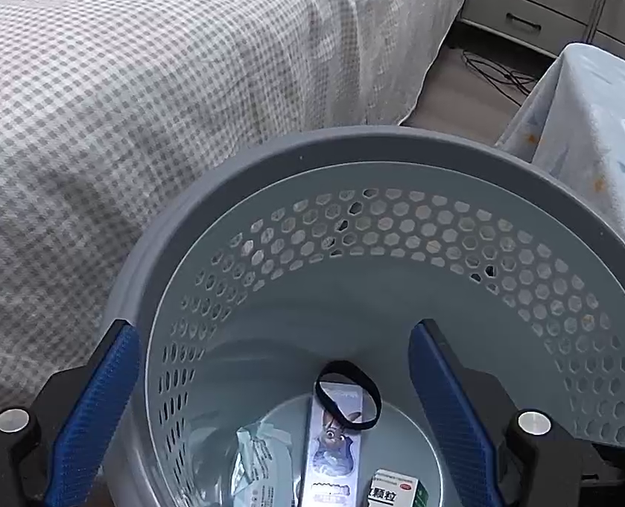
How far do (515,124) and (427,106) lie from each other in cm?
56.4

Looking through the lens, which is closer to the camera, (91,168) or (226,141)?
(91,168)

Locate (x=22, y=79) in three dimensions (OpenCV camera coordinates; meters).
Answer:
(-0.128, -0.076, 0.163)

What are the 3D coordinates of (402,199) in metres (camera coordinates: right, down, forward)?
(0.054, -0.031, 0.269)

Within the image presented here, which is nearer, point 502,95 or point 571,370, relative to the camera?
point 571,370

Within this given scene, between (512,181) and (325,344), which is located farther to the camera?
(325,344)

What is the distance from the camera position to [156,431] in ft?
0.489

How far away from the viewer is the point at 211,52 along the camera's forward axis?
238 mm

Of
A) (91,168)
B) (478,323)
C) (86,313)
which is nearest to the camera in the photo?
(91,168)

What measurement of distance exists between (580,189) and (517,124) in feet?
1.059

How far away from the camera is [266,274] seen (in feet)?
0.878

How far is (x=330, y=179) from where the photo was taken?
24.9 centimetres

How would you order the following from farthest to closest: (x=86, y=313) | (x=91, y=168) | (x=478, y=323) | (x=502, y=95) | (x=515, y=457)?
(x=502, y=95)
(x=478, y=323)
(x=86, y=313)
(x=91, y=168)
(x=515, y=457)

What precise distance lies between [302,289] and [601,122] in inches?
12.18

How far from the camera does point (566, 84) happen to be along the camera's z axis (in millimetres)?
443

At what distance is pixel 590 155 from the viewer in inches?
13.33

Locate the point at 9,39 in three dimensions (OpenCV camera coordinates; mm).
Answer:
(-155, -109, 179)

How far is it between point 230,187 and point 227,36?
0.108 meters

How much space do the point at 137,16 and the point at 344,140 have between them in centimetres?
13.4

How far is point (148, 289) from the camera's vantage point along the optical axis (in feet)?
0.524

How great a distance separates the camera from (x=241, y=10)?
10.28 inches

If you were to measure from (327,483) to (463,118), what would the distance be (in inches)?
42.05

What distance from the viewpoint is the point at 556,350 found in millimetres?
256
